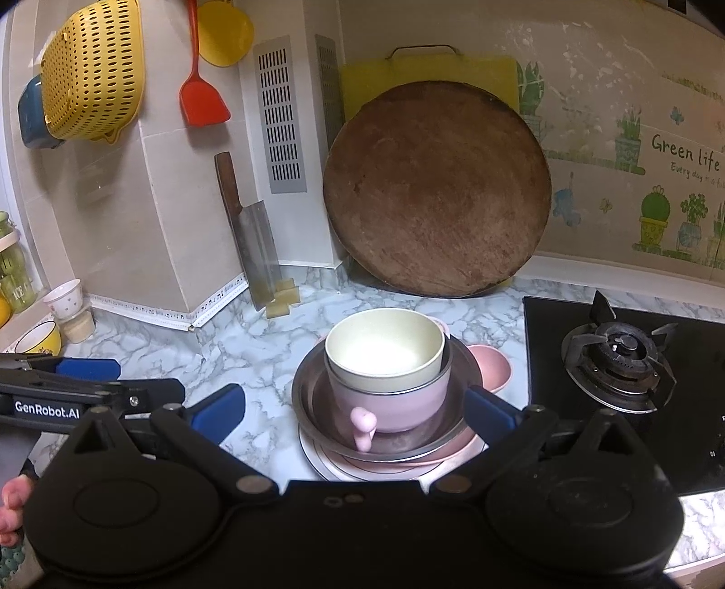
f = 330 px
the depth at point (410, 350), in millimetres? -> I'd estimate 342 millimetres.
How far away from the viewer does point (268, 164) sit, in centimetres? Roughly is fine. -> Around 58 centimetres.
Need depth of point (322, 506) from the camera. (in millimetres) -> 52 millimetres, roughly.
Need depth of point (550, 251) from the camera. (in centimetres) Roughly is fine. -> 60 centimetres.
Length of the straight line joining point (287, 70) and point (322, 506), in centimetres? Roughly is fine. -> The distance is about 61 centimetres.
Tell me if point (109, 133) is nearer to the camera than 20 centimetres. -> Nope.
